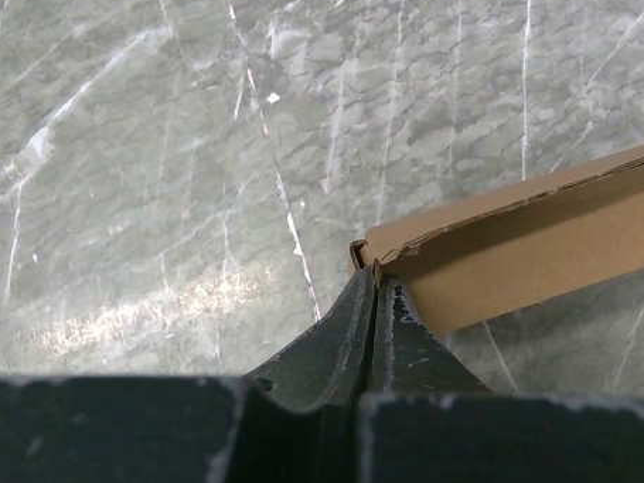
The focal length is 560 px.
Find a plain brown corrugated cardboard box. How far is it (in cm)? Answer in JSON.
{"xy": [496, 252], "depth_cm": 14.7}
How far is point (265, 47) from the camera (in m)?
0.306
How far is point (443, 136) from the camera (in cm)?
30.5
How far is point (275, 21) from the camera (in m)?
0.310
